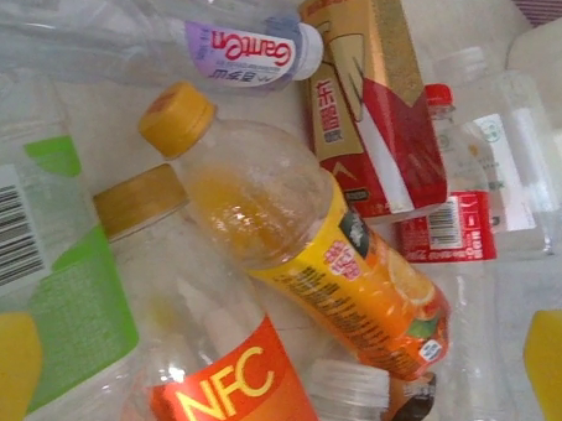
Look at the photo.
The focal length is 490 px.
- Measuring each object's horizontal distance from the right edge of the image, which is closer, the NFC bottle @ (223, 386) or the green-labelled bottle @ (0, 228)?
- the NFC bottle
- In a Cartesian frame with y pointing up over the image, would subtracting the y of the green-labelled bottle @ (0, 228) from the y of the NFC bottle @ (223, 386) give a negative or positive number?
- negative
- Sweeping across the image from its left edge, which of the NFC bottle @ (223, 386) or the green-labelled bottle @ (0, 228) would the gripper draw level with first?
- the green-labelled bottle
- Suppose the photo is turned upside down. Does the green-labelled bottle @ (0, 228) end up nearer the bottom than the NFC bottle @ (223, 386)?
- yes
